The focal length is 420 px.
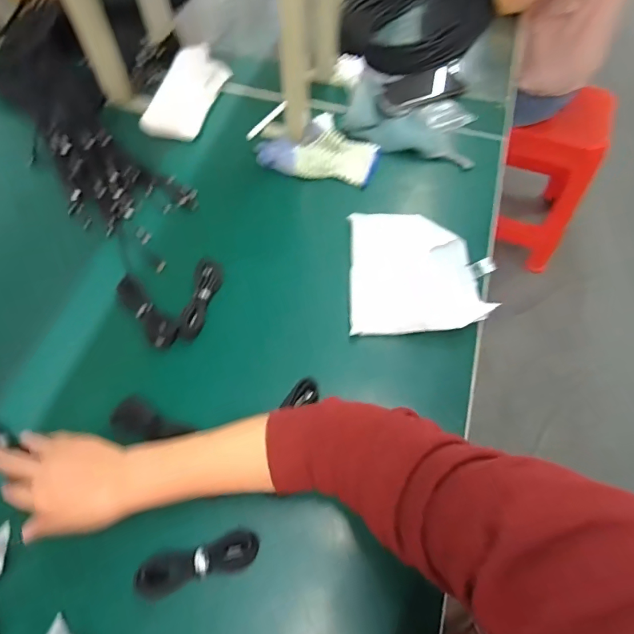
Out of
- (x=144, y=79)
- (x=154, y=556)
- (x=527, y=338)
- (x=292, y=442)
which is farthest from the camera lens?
(x=527, y=338)

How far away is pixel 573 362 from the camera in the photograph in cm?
141.3

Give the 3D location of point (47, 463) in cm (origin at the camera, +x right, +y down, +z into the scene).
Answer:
(-26.3, 14.3, 40.9)

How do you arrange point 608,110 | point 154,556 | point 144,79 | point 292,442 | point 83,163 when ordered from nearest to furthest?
point 292,442 → point 154,556 → point 83,163 → point 144,79 → point 608,110

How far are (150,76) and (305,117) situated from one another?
33.1cm

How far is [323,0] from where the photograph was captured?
2.168 feet

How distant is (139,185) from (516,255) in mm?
1186

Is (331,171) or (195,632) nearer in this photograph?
(195,632)

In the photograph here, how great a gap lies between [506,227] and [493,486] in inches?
50.44

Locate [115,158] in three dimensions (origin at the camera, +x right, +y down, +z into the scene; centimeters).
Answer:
(-31.5, -24.7, 65.5)

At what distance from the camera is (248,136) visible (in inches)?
27.43

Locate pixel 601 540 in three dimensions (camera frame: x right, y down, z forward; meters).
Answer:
(0.127, 0.100, 0.188)

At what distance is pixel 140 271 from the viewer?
22.58 inches

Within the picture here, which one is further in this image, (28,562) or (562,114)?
(562,114)

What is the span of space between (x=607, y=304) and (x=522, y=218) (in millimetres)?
510

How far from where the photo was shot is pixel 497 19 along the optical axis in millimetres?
896

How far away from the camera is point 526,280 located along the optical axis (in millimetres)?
1403

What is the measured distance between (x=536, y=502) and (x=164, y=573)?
34.9 centimetres

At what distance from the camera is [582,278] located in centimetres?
142.9

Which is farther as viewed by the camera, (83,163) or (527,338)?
(527,338)

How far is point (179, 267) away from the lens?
0.580 meters

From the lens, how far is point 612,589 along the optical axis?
0.581 ft

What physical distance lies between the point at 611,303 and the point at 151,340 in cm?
156.8
